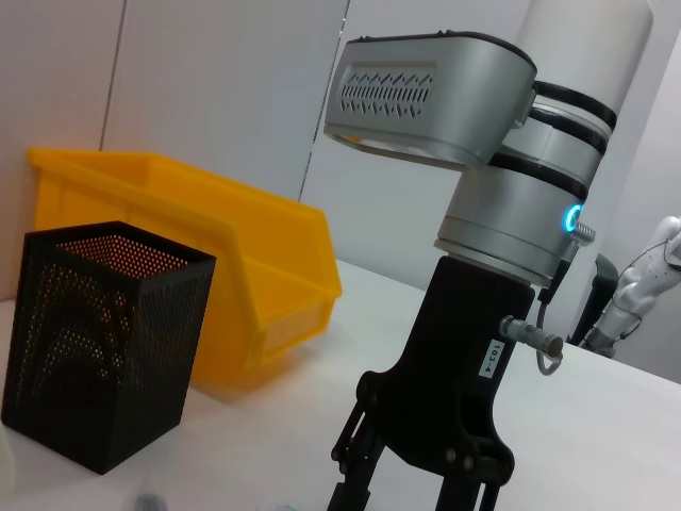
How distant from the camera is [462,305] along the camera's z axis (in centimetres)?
26.5

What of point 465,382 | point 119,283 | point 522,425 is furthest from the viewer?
point 522,425

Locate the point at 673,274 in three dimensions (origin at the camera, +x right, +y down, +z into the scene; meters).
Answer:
(0.923, 0.043, 1.781)

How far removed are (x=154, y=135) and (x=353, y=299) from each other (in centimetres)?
28.6

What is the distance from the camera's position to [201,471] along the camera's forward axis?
0.36m

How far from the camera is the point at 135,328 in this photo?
322 millimetres

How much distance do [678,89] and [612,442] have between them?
206.9cm

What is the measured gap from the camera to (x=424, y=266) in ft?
2.95

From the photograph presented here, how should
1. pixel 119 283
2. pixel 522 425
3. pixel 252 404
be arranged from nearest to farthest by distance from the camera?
pixel 119 283 → pixel 252 404 → pixel 522 425

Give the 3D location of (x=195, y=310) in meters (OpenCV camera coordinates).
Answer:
(-0.079, 0.030, 0.371)

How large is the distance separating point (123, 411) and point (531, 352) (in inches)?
20.01

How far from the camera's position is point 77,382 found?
334 mm

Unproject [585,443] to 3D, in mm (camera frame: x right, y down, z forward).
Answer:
(206, 151, 534)

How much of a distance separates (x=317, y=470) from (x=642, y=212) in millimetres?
2246

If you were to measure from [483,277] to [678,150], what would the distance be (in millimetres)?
2337

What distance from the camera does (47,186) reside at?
0.49 m

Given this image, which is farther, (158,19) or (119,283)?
(158,19)

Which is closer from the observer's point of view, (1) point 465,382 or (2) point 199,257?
(1) point 465,382

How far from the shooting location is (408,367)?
27.6 centimetres

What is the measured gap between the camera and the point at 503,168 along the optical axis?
0.858ft

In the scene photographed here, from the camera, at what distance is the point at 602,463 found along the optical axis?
50.8cm

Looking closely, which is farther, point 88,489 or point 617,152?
point 617,152

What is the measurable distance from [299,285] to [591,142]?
0.32 m
